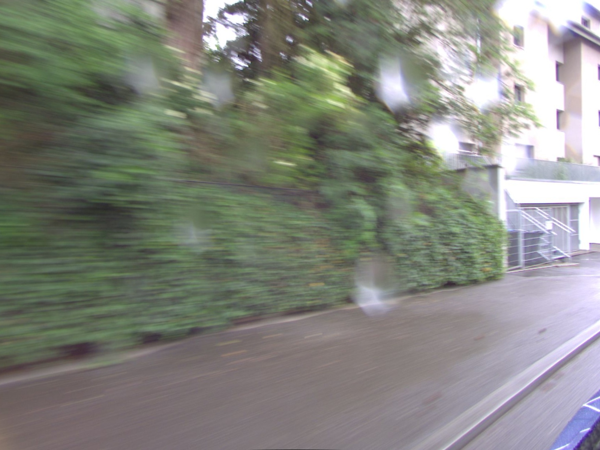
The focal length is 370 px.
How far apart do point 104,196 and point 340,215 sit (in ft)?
12.0

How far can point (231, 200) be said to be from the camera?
15.7 feet

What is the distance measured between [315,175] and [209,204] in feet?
14.1

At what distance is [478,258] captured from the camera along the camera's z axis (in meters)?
8.05

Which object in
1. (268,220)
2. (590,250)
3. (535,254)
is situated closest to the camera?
(268,220)

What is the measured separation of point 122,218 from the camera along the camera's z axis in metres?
3.63

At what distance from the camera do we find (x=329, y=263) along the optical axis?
5616mm

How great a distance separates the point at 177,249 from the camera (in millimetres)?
3969

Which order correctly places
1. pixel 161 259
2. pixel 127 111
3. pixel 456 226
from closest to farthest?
1. pixel 127 111
2. pixel 161 259
3. pixel 456 226

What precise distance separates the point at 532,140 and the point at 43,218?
2120 centimetres

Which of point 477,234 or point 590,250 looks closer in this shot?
point 477,234

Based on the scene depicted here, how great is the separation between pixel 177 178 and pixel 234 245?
1035mm

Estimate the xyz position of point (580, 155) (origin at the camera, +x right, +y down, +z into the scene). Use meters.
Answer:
(16.82, -4.00, 22.45)

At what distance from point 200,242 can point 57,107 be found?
279cm

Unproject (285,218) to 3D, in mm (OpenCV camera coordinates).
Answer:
(-199, -86, 5210)

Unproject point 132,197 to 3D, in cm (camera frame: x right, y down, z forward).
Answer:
(-144, -23, 317)

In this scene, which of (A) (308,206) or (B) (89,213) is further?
(A) (308,206)

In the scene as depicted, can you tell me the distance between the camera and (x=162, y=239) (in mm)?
3851

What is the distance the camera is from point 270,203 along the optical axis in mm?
5250

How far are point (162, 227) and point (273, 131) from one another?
76.3 inches

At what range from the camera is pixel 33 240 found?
321 cm

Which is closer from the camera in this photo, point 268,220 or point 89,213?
point 89,213

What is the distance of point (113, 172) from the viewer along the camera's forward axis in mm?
3022
